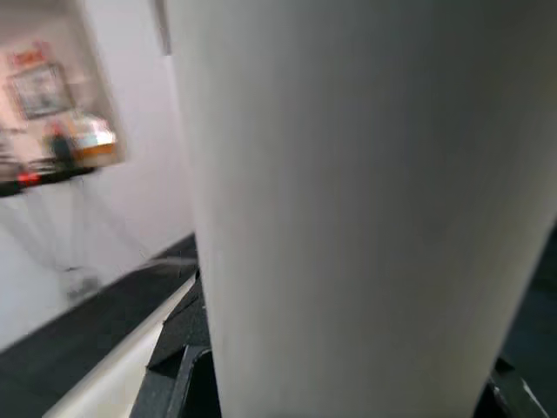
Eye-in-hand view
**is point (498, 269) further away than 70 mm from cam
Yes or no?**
no

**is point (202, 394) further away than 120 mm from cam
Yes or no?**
no

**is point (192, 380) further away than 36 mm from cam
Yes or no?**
yes

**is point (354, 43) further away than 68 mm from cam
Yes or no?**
no

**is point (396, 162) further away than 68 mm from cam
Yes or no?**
no

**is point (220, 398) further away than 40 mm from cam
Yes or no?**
yes

